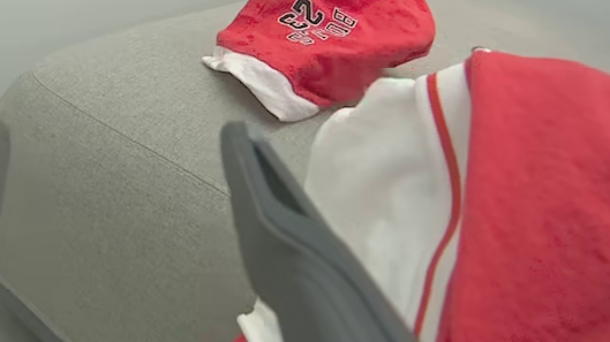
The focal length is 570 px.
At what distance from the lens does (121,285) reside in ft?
1.462

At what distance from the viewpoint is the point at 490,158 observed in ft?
0.620

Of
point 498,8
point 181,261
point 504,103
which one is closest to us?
point 504,103

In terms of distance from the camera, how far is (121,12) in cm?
95.8

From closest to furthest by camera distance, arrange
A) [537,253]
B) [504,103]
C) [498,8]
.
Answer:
[537,253] < [504,103] < [498,8]

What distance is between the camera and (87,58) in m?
0.510

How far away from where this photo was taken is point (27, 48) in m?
0.789

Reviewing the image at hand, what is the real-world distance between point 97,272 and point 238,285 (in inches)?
5.42

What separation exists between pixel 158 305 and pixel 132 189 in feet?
0.295

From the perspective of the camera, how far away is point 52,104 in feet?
1.523

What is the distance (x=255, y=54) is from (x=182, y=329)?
0.226 metres

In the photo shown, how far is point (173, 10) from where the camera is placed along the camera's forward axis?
1.113 m

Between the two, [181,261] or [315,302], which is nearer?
[315,302]

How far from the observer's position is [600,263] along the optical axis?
0.170 meters

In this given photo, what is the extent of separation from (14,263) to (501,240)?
18.88 inches

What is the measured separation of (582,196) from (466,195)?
0.028 m

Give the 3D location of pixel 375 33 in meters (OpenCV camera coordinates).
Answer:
(0.057, -0.115, 0.495)

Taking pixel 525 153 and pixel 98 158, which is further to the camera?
pixel 98 158

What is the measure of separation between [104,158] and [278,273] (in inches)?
15.29

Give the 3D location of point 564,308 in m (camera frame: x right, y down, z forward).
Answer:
(0.063, 0.033, 0.170)

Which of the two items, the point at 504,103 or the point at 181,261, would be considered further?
the point at 181,261

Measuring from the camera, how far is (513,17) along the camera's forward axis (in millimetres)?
1048

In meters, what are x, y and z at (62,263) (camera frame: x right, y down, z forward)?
(-0.208, 0.085, 0.475)
